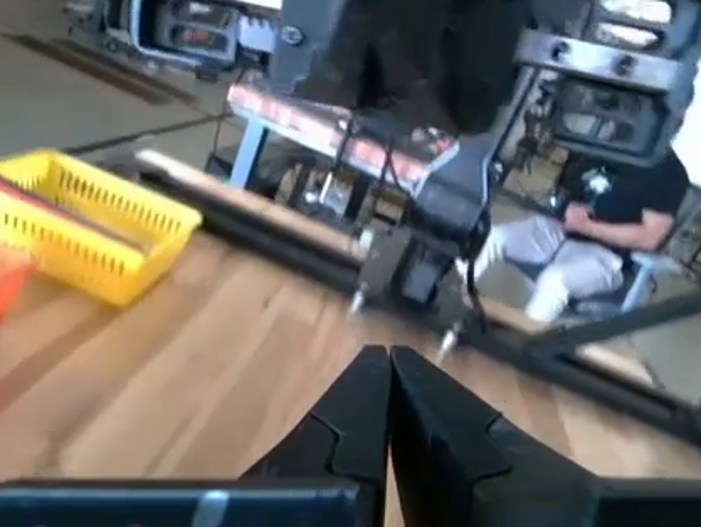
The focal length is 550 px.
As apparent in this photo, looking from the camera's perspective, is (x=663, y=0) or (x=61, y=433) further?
(x=61, y=433)

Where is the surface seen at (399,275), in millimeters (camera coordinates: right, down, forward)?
(54, 13, 607)

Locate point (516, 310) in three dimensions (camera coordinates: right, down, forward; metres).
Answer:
(0.201, 0.057, 0.660)

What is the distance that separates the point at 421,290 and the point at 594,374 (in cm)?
22.6

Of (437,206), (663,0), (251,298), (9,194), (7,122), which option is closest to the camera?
(663,0)

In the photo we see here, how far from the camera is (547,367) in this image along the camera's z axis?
0.600 metres

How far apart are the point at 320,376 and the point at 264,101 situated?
4.205 feet

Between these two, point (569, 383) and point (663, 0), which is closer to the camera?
point (663, 0)

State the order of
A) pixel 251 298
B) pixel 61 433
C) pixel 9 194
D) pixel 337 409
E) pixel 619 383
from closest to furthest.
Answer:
1. pixel 337 409
2. pixel 61 433
3. pixel 9 194
4. pixel 251 298
5. pixel 619 383

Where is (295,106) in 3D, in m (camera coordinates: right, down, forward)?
(-0.160, -0.449, 1.578)

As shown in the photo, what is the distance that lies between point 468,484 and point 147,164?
68.2 centimetres

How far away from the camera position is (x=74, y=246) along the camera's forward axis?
1.310 ft

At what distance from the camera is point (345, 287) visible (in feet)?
1.973

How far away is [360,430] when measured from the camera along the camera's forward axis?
6.9cm

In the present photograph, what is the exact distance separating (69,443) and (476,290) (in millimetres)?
448

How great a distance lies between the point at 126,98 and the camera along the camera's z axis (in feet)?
13.877

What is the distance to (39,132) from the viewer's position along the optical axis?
2.977 meters

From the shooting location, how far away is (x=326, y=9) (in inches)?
6.16

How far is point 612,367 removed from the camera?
0.659m

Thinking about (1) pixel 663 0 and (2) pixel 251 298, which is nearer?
(1) pixel 663 0

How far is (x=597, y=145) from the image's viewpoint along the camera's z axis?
186mm

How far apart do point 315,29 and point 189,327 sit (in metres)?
0.327

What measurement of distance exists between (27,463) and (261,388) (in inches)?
6.46
